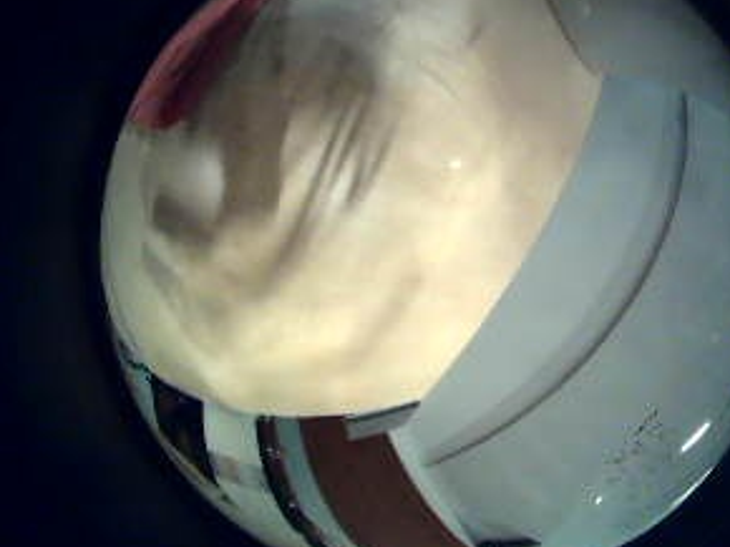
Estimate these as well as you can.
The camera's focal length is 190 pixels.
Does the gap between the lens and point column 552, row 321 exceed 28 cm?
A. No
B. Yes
B
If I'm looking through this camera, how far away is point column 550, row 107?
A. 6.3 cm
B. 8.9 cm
A
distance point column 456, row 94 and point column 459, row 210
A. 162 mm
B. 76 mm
B
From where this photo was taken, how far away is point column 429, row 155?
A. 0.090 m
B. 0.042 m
A
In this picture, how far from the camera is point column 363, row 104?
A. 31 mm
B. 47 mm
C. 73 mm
C
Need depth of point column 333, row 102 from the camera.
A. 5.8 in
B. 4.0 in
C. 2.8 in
C
